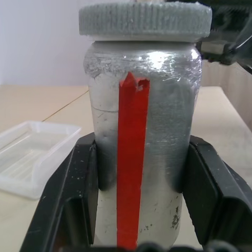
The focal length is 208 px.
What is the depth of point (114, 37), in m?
0.064
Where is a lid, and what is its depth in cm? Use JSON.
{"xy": [146, 19], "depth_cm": 5.9}
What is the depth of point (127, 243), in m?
0.085
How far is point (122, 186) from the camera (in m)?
0.075
